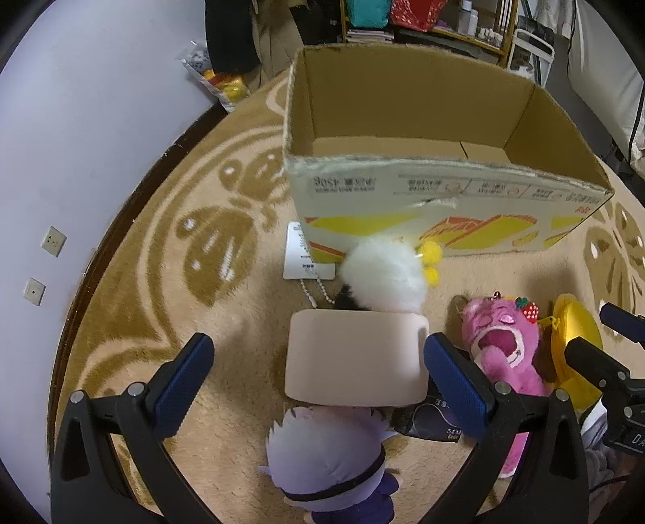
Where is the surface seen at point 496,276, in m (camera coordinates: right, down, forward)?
(0.151, 0.011, 0.173)

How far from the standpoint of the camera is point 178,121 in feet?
2.759

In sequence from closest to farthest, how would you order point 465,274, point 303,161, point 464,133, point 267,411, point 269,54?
point 303,161
point 267,411
point 465,274
point 464,133
point 269,54

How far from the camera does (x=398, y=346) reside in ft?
0.382

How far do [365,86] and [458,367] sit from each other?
217 millimetres

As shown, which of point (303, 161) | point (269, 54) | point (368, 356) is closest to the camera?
point (303, 161)

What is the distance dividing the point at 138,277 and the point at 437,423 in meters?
0.288

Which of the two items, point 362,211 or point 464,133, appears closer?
point 362,211

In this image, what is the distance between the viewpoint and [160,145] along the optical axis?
32.45 inches

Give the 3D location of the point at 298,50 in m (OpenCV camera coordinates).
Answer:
(-0.015, -0.159, 0.135)

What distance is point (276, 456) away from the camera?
10.8 centimetres

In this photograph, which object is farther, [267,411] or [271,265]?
[271,265]

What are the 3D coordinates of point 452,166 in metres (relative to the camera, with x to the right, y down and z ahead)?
(0.054, -0.039, 0.084)

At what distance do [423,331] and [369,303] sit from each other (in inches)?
1.34

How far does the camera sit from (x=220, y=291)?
0.636 feet

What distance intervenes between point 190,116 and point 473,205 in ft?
3.989

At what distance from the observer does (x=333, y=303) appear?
0.173 meters

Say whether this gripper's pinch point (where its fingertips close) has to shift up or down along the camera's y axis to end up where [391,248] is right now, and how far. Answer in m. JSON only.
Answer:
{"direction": "up", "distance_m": 0.043}

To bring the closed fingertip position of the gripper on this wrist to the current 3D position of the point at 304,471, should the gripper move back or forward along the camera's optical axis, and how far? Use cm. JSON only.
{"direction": "back", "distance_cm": 3.5}

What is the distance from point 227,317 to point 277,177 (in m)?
0.146

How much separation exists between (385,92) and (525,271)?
0.207 m

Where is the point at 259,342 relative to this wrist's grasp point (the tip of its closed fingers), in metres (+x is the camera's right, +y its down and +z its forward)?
(-0.042, 0.022, 0.038)

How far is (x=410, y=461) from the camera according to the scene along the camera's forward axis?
124 millimetres

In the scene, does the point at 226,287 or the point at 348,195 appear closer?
the point at 348,195

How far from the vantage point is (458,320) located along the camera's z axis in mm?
163

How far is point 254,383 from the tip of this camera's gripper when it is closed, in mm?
70

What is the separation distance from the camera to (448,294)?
17.2 centimetres
